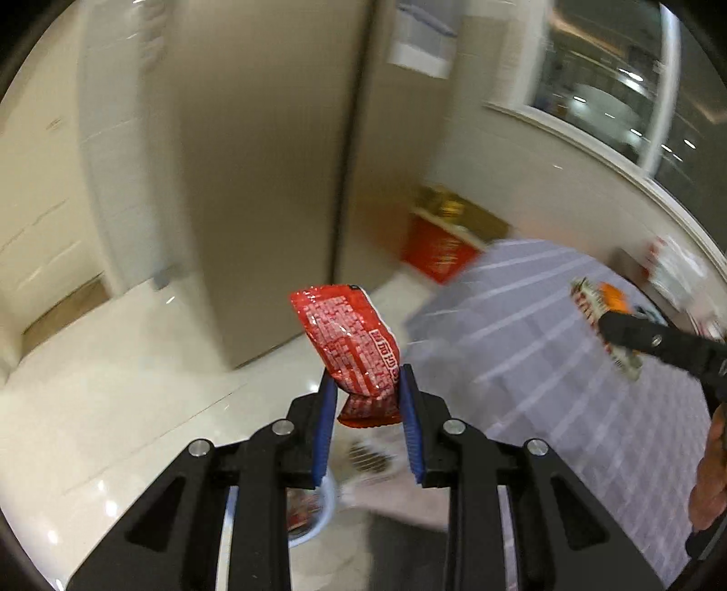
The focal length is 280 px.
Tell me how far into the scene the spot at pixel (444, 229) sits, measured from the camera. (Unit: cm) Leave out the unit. 120.9
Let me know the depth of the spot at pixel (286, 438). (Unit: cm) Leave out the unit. 7.1
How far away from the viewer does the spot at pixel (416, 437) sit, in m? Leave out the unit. 0.078
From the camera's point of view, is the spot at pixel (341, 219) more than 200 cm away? No
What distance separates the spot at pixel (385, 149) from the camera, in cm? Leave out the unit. 77.4
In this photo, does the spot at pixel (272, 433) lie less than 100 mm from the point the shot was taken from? Yes
